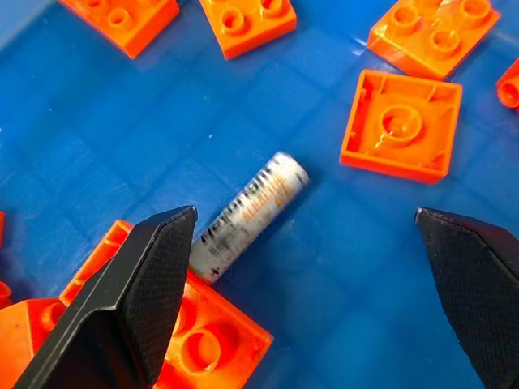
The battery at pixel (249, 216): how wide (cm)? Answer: The estimated width of the battery at pixel (249, 216) is 1.5 cm.
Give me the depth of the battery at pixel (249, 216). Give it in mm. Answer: The battery at pixel (249, 216) appears at a camera distance of 108 mm.
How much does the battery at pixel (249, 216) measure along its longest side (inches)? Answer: The maximum extent of the battery at pixel (249, 216) is roughly 2.0 in.
